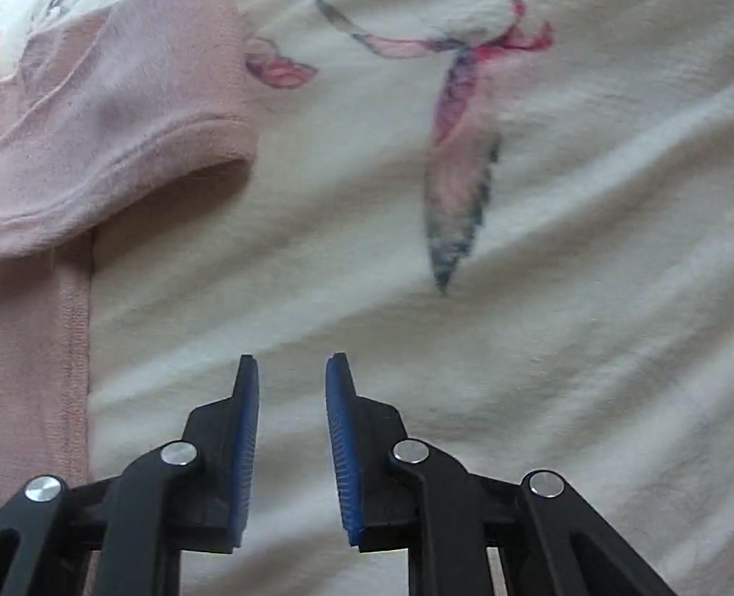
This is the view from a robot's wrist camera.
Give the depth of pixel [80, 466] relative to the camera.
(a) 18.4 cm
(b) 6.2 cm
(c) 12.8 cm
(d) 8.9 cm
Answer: a
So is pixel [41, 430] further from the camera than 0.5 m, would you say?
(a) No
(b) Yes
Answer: a
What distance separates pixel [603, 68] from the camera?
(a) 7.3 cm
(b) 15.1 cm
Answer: b
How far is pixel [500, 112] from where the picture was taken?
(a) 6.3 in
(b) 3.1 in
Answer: a
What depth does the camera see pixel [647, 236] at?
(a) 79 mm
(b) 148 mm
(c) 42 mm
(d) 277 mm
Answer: b
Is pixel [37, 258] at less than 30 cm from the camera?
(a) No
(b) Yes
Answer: b
